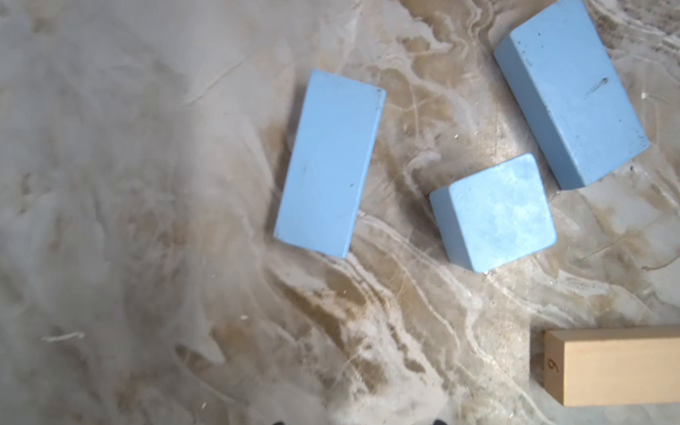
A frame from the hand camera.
What distance separates pixel (409, 144) from the camera? Report lengths in centimeters. Digits only.
14.4
What is the distance between the camera and pixel (377, 103)? Report lengths in centimeters. Digits only.
13.1
how far apart pixel (654, 237) and pixel (592, 36)
Report lengths in centimeters. Digits only.
8.3
